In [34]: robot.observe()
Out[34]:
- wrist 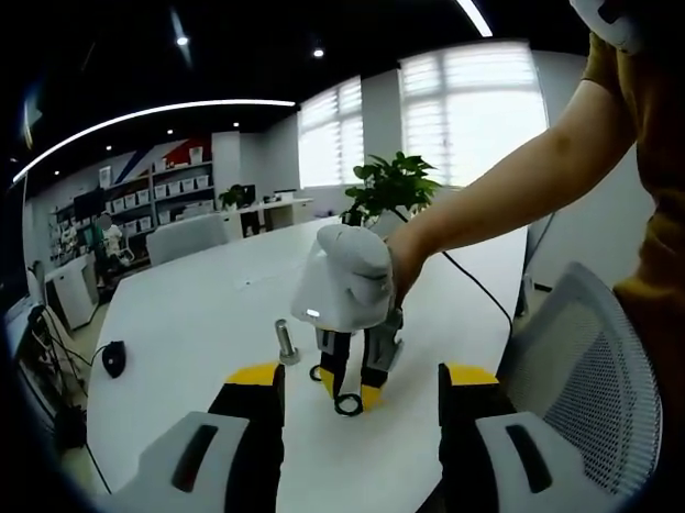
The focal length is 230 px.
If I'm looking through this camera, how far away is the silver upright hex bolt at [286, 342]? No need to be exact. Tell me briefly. It's about 30 cm away.
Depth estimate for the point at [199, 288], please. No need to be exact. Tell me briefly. 59 cm, roughly.
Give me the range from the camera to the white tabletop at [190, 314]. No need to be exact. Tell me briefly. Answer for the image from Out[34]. Maybe 45 cm.
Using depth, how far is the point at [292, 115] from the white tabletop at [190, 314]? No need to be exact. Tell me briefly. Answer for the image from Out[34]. Straight line: 480 cm.
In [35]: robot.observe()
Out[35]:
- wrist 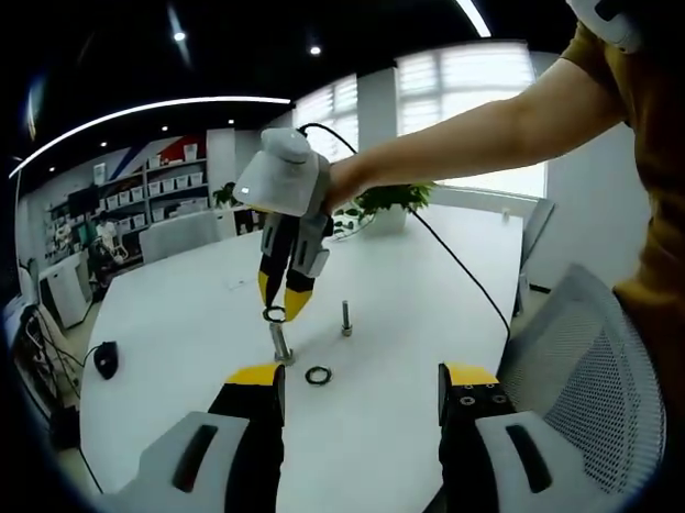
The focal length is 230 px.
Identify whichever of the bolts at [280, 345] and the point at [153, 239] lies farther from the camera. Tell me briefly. The more distant is the point at [153, 239].
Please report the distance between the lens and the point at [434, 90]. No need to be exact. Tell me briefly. 206 cm or so.
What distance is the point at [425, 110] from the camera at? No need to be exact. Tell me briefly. It's roughly 224 cm from the lens.
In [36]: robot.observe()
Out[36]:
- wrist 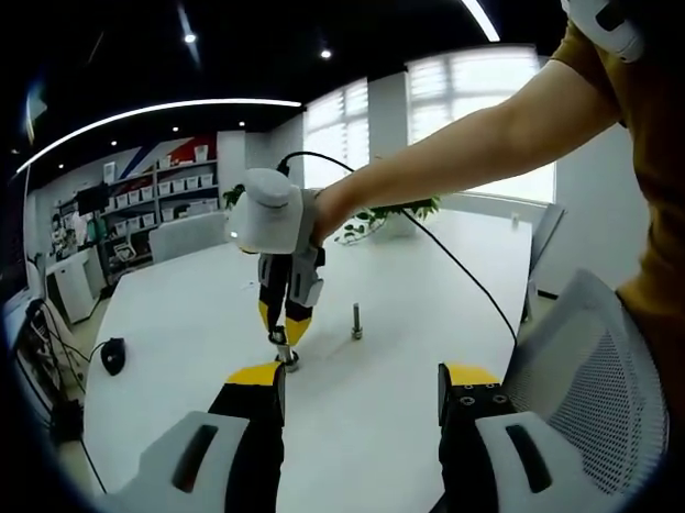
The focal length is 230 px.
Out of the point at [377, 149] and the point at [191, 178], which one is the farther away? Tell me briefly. The point at [191, 178] is the more distant one.
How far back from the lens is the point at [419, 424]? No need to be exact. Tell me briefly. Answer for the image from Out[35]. I'd estimate 19 cm.
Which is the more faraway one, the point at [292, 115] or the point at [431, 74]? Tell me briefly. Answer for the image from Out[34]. The point at [292, 115] lies farther out.
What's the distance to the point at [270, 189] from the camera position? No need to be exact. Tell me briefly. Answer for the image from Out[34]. The camera is 517 cm from the point at [270, 189].
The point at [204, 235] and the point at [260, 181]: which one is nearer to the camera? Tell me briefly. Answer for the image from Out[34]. That's the point at [204, 235].
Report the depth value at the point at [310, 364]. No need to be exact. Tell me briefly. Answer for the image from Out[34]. 31 cm, roughly.
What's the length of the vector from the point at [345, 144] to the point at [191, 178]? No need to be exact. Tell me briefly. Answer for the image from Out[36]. Around 320 cm, point to point.
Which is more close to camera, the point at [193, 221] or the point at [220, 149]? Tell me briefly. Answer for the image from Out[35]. The point at [193, 221] is nearer the lens.
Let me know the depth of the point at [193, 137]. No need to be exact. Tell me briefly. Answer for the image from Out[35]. Depth: 380 cm.
